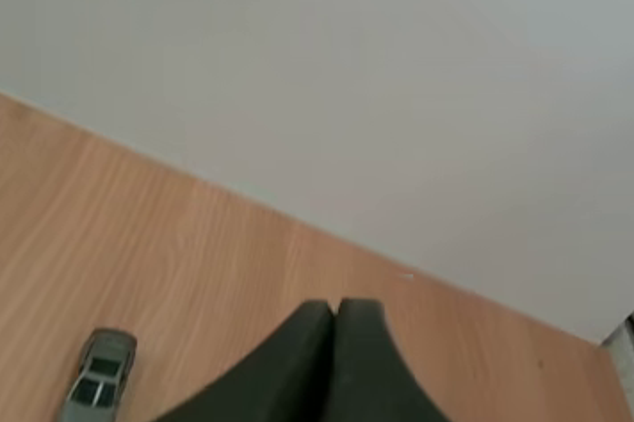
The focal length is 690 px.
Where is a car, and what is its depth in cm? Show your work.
Location: (86, 417)
Edge pixels: (75, 380), (120, 397)
Size in pixels = √((120 - 75)² + (397 - 380)²) = 48 px
True size ≈ 2.3 cm
Depth = focal length · true size / size in pixels = 690 · 2.3 / 48 = 33.1 cm
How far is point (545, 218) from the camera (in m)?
0.577
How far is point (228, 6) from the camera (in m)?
0.464
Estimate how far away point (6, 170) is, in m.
0.440
